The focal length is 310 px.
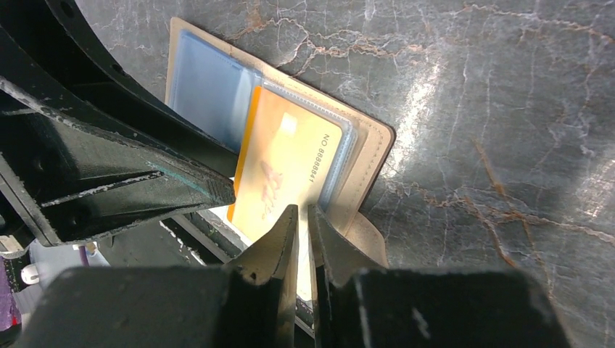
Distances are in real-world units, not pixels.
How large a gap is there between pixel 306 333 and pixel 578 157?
0.165 m

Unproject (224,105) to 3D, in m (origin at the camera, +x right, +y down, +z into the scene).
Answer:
(-0.047, -0.040, 0.181)

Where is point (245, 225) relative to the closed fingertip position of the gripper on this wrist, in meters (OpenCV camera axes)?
(-0.034, 0.012, 0.031)

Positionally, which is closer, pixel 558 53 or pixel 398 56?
pixel 558 53

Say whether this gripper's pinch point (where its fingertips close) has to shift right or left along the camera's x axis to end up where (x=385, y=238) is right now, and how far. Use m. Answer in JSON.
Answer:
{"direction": "right", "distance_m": 0.036}

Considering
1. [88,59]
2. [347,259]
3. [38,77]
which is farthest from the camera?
[88,59]

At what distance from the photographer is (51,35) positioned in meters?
0.136

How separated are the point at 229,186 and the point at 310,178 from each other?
4.1cm

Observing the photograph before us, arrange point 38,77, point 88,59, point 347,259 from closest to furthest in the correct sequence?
point 347,259
point 38,77
point 88,59

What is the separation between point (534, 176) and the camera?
0.100 metres

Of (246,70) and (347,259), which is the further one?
(246,70)

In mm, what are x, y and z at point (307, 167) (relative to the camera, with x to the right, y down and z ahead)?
(1, -4, 147)

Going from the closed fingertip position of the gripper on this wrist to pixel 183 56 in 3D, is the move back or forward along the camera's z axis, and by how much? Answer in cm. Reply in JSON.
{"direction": "forward", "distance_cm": 5.0}

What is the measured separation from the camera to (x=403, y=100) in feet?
0.397

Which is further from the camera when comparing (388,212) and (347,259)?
(388,212)

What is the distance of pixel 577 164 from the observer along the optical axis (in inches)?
3.66

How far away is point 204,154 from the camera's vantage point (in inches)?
6.70

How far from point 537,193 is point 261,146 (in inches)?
4.66

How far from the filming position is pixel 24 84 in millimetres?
112

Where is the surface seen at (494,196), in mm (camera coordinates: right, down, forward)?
(66, 8, 108)

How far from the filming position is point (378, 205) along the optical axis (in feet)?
0.448

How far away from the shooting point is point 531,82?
0.315 ft

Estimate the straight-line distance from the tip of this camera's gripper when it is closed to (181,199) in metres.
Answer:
0.060

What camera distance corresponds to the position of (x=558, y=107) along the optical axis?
0.093m

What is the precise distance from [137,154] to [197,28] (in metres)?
0.093

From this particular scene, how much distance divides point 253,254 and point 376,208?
69 millimetres

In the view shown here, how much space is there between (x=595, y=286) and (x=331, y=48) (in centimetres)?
12.6
